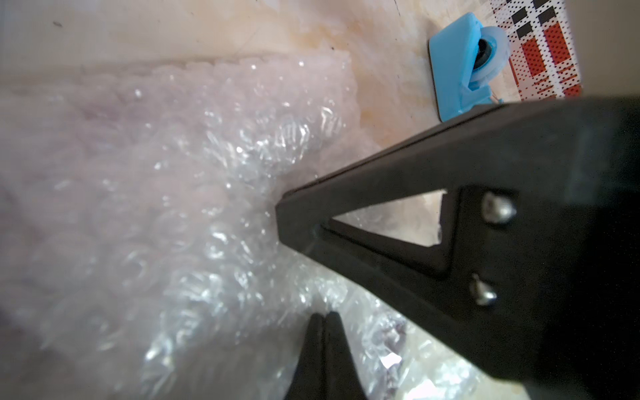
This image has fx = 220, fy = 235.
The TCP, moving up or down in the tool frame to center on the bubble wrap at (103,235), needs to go 48 millimetres up.
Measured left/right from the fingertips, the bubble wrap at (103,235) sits 65 millimetres to the left.
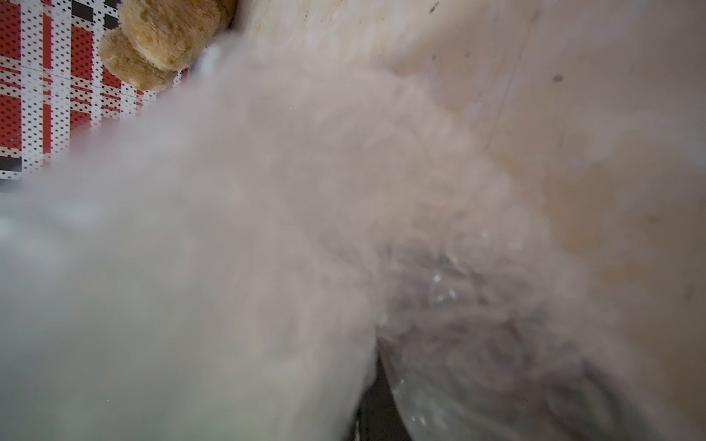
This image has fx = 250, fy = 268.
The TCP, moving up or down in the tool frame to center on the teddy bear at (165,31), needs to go 132 millimetres up.
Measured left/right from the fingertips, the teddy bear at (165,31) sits 185 millimetres to the left.
